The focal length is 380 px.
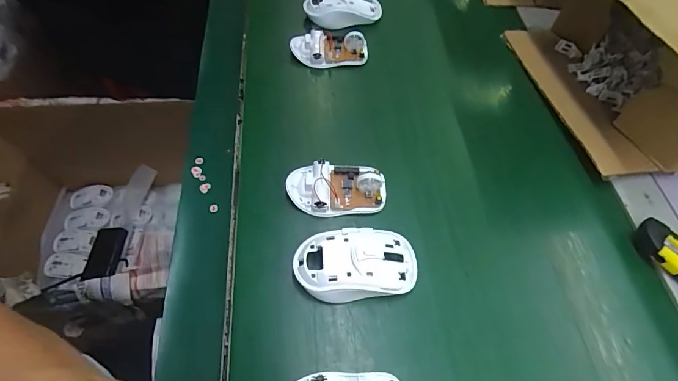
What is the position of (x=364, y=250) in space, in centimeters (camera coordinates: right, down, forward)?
(2.1, 5.0, 31.5)

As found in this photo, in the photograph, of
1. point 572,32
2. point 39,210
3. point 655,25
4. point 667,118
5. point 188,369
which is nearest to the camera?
point 188,369

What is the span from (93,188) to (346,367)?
911 millimetres

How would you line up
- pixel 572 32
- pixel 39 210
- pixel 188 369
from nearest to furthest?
pixel 188 369, pixel 572 32, pixel 39 210

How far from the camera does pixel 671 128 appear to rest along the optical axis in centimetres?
38.5

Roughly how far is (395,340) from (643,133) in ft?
1.144

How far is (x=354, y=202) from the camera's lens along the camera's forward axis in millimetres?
369

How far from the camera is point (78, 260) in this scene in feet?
2.871

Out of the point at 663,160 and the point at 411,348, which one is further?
the point at 663,160

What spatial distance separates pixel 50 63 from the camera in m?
0.818

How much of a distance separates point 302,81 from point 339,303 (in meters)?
0.285

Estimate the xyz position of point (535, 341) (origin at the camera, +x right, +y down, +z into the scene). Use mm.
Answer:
(168, 128, 320)

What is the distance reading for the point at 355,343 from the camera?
307 millimetres

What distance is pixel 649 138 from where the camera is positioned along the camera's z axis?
402mm

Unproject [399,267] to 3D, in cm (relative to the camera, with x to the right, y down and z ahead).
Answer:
(5.2, 6.6, 32.3)

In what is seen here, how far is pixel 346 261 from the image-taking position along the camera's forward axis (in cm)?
31.4

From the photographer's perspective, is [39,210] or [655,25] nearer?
[655,25]

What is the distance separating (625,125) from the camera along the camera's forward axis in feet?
1.379

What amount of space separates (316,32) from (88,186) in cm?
78.8

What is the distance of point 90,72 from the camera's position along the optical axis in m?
0.799

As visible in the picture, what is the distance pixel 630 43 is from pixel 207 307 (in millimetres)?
582

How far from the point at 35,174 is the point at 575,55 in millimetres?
1145

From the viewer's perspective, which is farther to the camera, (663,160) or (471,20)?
(471,20)
